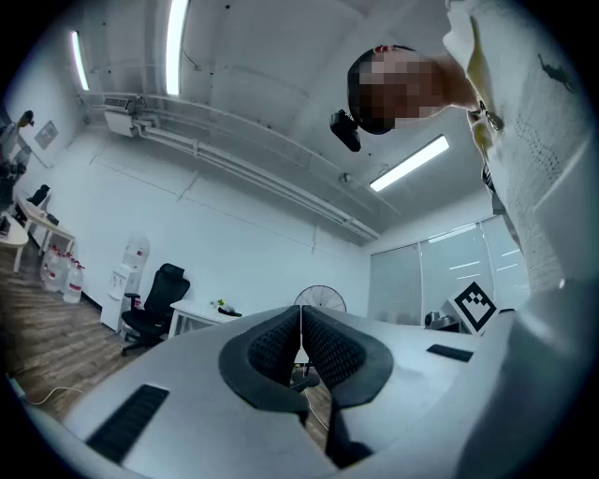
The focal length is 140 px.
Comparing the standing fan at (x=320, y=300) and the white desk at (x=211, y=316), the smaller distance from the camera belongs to the white desk.
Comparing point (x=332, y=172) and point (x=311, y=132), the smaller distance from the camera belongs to point (x=311, y=132).
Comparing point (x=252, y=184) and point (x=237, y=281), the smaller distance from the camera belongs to point (x=237, y=281).
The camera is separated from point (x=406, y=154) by 2.29 m.
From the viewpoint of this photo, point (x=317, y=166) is 2.92 m away.
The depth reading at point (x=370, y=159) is 2.66 m.
